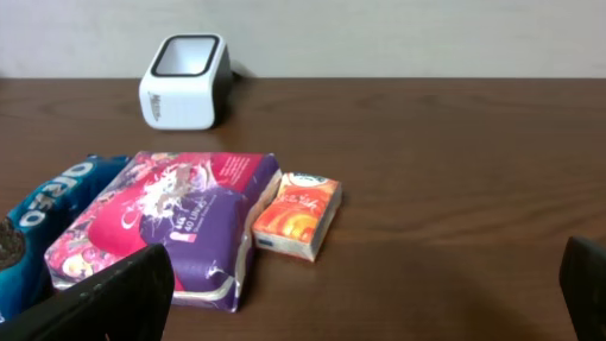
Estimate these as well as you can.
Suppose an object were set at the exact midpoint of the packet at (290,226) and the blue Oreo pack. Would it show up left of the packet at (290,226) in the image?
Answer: Yes
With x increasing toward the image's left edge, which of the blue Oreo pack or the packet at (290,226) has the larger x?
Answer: The blue Oreo pack
